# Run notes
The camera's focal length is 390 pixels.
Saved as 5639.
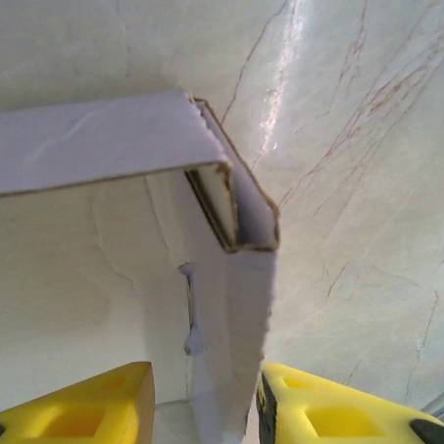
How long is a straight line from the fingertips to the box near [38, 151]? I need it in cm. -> The fingertips are 6.5 cm from the box near [38, 151].
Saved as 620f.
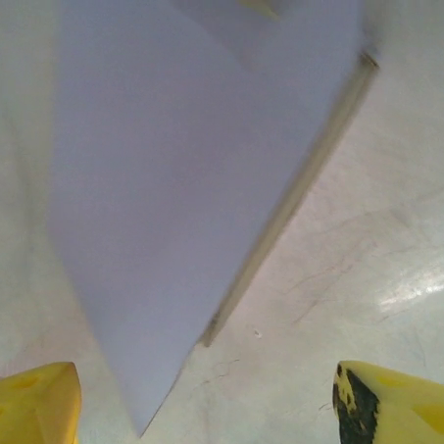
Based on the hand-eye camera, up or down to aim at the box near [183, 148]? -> Shift up.
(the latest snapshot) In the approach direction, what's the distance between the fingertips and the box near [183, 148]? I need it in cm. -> I'd say 15.6 cm.
